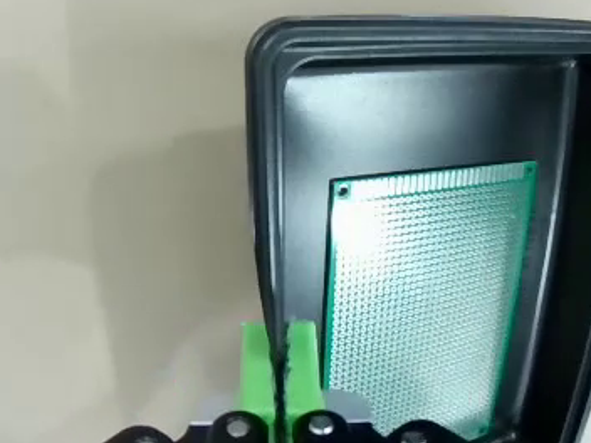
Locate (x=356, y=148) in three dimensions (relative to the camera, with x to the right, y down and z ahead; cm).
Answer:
(1.6, -1.9, 15.8)

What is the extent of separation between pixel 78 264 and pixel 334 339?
0.08 metres

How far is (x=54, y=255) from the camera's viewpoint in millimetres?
179

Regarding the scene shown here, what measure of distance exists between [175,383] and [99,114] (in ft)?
0.32

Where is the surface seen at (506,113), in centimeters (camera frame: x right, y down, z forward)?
(6.4, -3.2, 17.5)

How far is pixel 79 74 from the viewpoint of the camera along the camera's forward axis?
163mm

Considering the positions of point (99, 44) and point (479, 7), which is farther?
point (479, 7)

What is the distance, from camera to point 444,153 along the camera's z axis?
6.64 inches

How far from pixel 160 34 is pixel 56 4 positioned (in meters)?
0.03

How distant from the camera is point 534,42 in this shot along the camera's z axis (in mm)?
137

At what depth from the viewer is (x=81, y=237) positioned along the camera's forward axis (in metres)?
0.18

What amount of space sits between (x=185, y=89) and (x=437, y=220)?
8.5 centimetres

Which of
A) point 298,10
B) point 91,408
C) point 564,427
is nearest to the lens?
point 298,10

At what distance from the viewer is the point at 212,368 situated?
21.1 centimetres

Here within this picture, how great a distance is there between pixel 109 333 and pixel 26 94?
82 mm

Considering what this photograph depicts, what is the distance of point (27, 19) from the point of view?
0.502 feet

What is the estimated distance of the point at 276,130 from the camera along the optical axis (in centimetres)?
11.8

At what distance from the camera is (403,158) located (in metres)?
0.16

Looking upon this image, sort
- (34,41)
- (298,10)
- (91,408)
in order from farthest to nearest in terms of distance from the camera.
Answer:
(91,408) → (298,10) → (34,41)

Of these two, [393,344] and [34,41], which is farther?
[393,344]

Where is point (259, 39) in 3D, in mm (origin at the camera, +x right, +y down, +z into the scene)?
(-7, -35, 111)

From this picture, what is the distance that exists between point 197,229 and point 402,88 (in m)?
0.08
